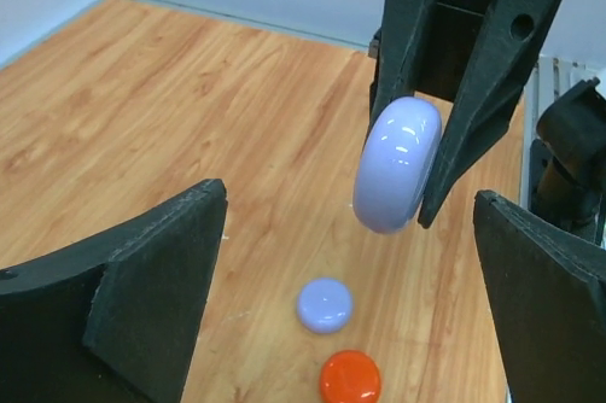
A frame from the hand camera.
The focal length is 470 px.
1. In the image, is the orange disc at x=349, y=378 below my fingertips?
Yes.
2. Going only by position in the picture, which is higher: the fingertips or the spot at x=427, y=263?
The fingertips.
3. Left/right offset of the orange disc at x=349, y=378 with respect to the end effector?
Right by 0.2 centimeters.
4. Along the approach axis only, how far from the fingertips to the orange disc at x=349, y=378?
0.7 centimeters.
